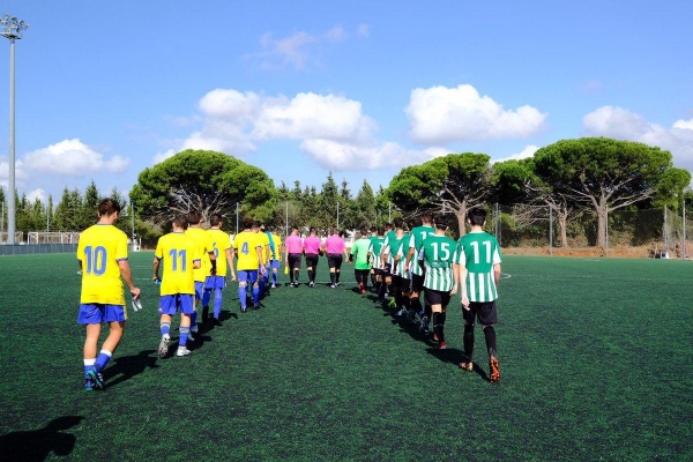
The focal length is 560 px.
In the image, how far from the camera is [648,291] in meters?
14.4

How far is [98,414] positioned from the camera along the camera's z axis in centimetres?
446

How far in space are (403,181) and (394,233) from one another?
3872 cm

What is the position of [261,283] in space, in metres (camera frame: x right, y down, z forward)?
(-1.86, 1.15, 12.23)

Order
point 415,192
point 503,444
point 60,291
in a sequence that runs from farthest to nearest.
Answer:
point 415,192, point 60,291, point 503,444

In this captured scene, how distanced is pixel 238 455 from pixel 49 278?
16888 millimetres

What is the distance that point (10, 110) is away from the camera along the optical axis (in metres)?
36.5

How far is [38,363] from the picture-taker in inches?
244

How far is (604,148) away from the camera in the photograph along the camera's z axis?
39781 millimetres

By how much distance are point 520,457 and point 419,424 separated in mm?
841

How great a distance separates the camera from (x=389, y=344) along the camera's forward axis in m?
7.40

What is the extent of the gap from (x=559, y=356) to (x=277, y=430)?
159 inches

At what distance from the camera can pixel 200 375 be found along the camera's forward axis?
572 cm

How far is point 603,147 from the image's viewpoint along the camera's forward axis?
39938mm

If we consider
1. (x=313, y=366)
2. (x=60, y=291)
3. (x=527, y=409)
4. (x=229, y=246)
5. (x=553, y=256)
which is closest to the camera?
(x=527, y=409)

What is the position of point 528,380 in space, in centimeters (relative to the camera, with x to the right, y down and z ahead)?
(182, 150, 560)

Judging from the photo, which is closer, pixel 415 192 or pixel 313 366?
pixel 313 366

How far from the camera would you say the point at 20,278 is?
1781 cm

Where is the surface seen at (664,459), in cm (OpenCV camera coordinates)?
(206, 148, 363)

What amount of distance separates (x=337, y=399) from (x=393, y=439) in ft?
3.46

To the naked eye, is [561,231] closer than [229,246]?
No

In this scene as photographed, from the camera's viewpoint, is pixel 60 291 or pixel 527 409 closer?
pixel 527 409

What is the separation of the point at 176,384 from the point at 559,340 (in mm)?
5137
